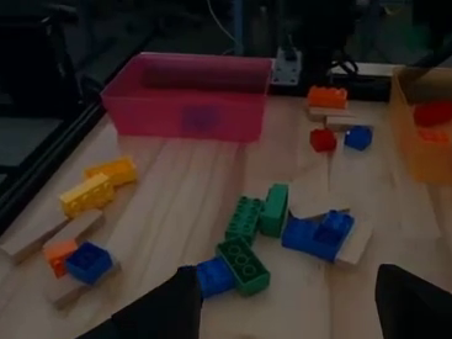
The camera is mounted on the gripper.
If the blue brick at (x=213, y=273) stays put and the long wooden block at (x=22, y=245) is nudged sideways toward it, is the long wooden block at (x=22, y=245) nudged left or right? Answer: Right.
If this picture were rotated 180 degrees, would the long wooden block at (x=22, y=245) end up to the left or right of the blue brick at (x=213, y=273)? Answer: Right.
